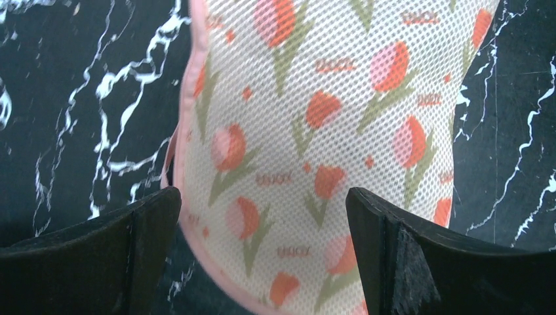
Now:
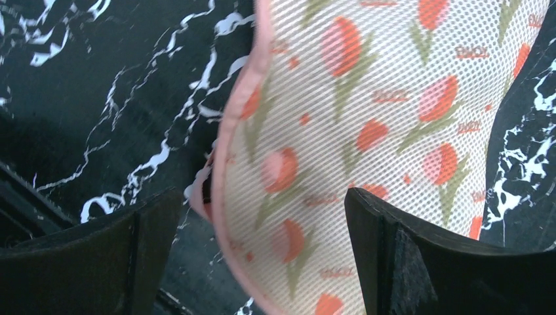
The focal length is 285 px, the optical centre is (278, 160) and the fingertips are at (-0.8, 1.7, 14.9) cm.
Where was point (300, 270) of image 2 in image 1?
[257, 248]
